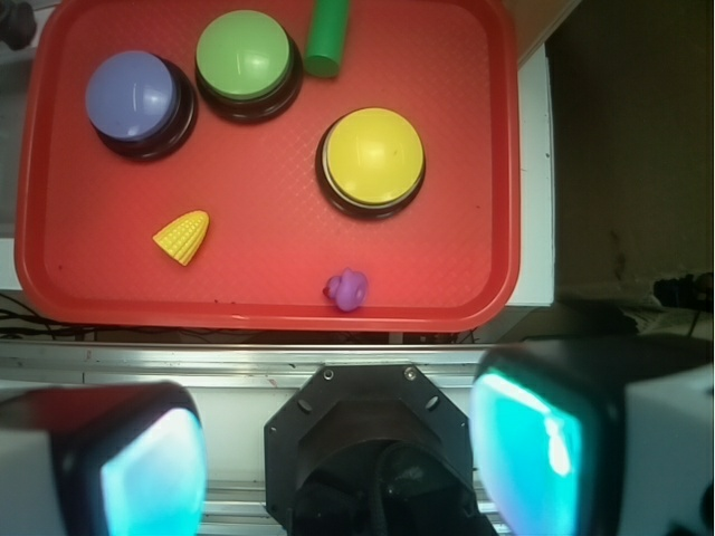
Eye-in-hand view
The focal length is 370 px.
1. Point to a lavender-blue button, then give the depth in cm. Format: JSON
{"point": [134, 94], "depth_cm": 26.1}
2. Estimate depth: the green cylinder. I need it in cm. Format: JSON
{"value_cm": 27.6}
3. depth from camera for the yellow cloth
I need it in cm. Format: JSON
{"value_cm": null}
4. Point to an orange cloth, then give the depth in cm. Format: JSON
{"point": null, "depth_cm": null}
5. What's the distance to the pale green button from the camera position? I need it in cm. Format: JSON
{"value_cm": 26.1}
